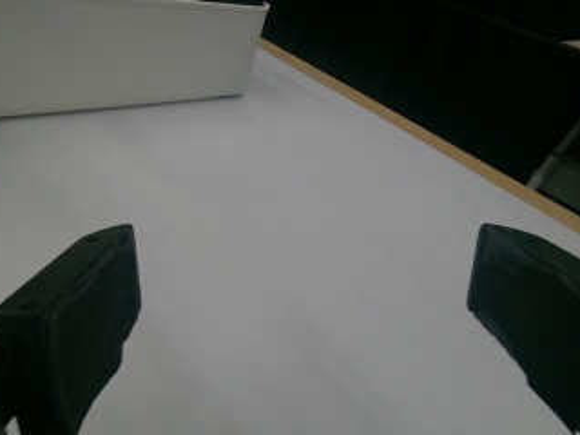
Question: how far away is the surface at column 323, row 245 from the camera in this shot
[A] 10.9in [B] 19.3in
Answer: A

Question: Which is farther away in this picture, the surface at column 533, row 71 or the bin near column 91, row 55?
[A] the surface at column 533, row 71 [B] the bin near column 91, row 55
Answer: A

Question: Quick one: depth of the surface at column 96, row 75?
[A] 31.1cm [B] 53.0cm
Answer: A

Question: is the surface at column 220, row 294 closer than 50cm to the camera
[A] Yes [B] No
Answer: A

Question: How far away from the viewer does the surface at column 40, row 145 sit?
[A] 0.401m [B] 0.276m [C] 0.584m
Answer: B

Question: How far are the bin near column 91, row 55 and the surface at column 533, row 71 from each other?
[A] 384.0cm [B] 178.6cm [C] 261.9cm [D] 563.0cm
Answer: B

